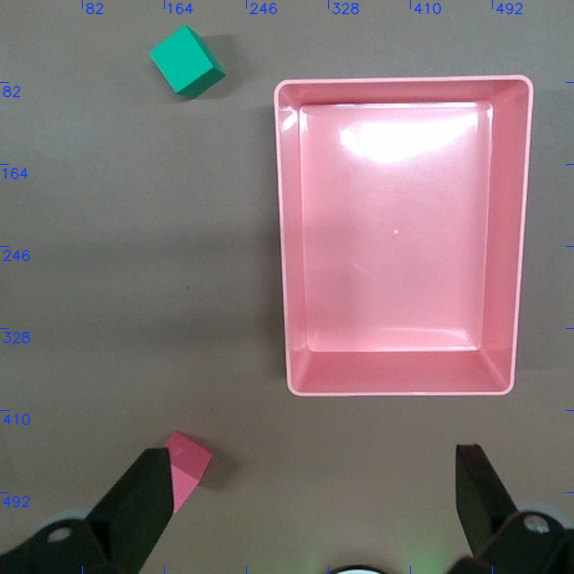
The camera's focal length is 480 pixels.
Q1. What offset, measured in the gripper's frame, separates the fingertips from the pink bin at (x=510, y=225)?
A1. Shift 18.4 cm to the right, 7.3 cm up and 34.1 cm forward.

